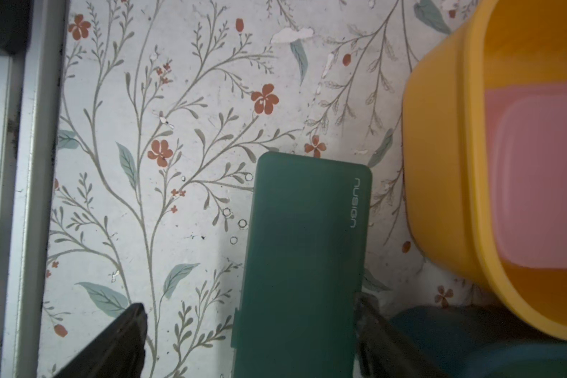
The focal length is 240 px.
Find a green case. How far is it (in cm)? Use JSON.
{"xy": [292, 337], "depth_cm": 13.6}
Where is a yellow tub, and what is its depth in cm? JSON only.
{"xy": [526, 39], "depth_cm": 16.0}
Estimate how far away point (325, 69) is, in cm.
16.9
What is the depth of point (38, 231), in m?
0.156
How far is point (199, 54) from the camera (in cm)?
16.3
